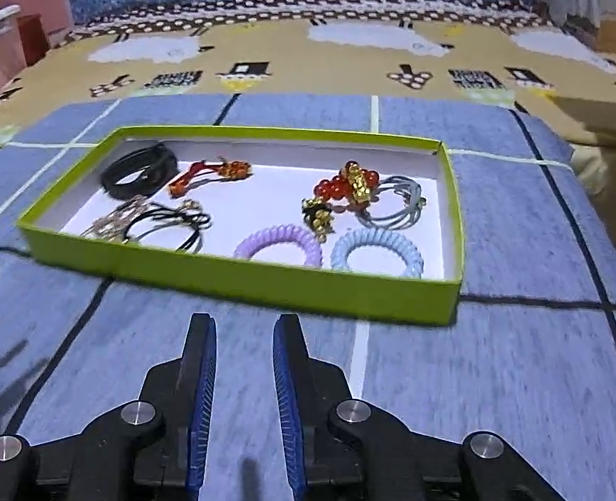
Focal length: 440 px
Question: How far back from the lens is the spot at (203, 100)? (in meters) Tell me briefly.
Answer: Estimated at 0.468 m.

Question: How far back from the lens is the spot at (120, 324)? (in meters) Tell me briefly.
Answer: Estimated at 0.227 m.

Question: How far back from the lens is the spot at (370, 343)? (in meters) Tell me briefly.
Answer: Estimated at 0.220 m.

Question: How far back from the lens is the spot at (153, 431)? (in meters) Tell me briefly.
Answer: Estimated at 0.072 m.

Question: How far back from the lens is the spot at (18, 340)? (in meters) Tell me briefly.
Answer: Estimated at 0.212 m.

